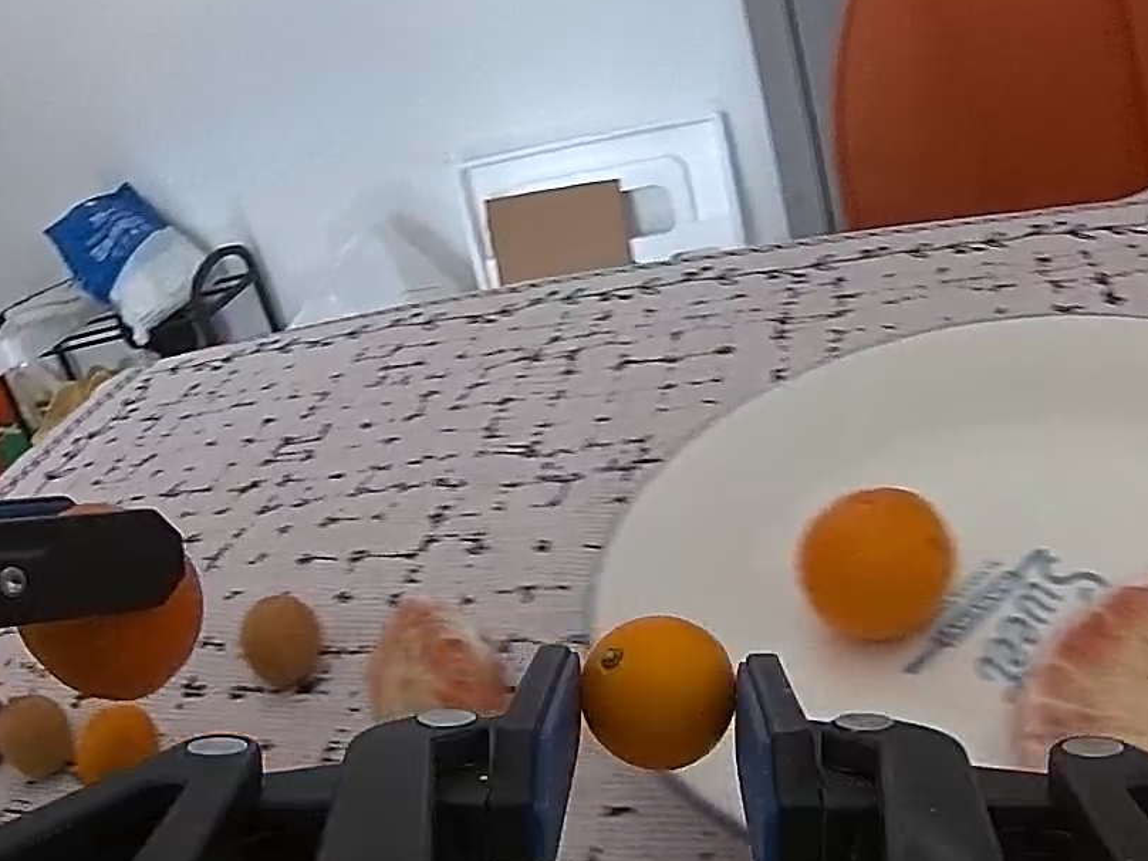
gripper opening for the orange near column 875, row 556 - 3.7 cm.
